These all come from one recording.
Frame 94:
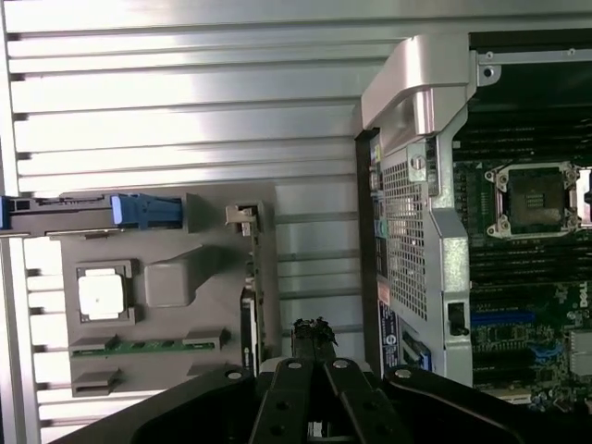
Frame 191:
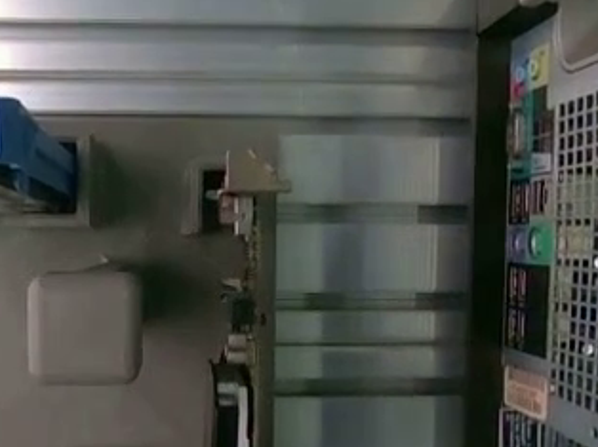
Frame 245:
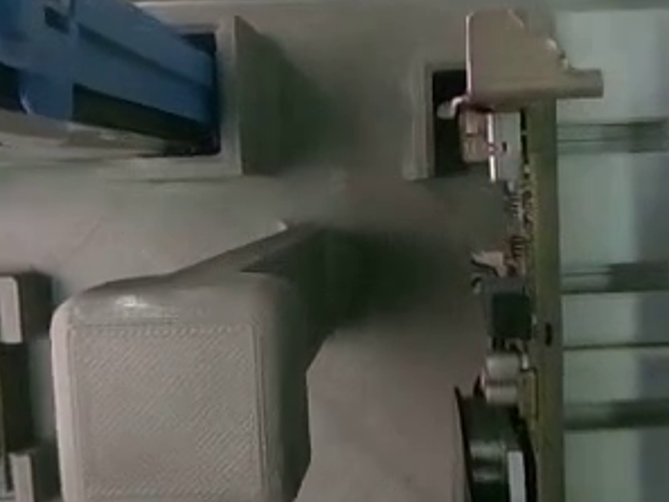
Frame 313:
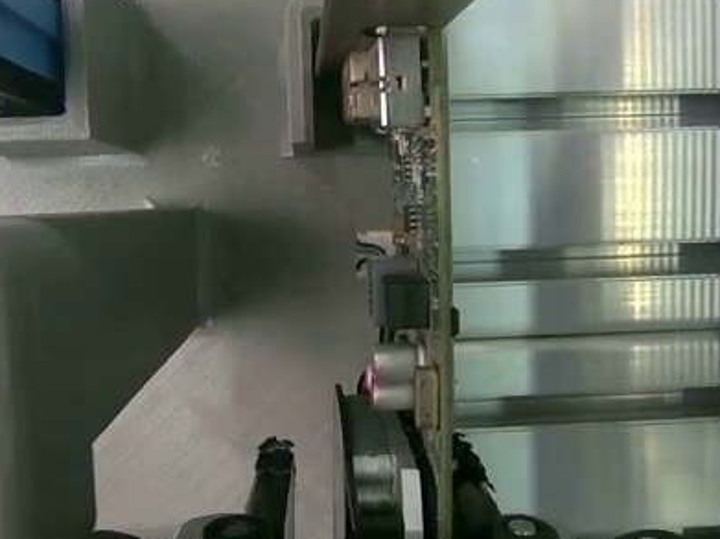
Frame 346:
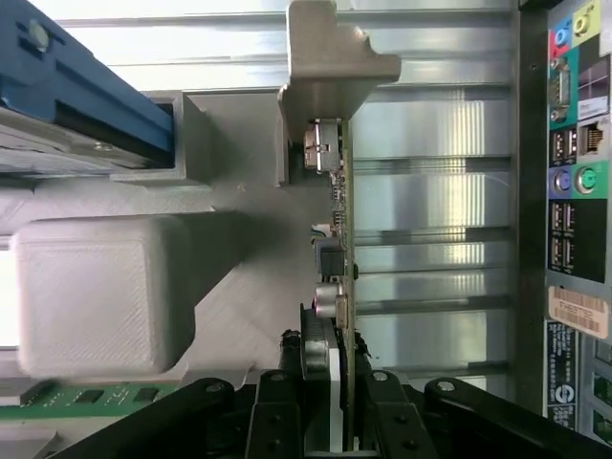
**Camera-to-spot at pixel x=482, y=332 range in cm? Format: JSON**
{"answer_cm": 21.6}

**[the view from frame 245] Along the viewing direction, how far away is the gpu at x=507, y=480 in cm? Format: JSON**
{"answer_cm": 17.1}

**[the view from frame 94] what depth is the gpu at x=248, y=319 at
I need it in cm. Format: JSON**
{"answer_cm": 30.0}

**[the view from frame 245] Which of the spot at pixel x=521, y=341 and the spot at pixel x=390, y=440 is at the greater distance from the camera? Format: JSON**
{"answer": "spot at pixel x=390, y=440"}

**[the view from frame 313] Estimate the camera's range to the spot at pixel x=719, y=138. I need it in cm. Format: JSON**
{"answer_cm": 19.3}

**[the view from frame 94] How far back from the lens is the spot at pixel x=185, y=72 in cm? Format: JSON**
{"answer_cm": 37.2}

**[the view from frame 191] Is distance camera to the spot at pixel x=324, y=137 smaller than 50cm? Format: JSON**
{"answer": true}

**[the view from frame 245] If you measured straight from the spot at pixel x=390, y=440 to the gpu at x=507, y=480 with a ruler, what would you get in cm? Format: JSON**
{"answer_cm": 8.1}

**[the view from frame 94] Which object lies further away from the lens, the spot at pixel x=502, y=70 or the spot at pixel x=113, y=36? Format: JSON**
{"answer": "spot at pixel x=113, y=36"}

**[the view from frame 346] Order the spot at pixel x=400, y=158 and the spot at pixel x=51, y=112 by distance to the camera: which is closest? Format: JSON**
{"answer": "spot at pixel x=51, y=112"}

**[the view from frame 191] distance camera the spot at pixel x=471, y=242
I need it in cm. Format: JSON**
{"answer_cm": 34.1}

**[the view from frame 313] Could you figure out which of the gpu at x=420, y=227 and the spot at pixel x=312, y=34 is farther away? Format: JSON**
{"answer": "spot at pixel x=312, y=34"}

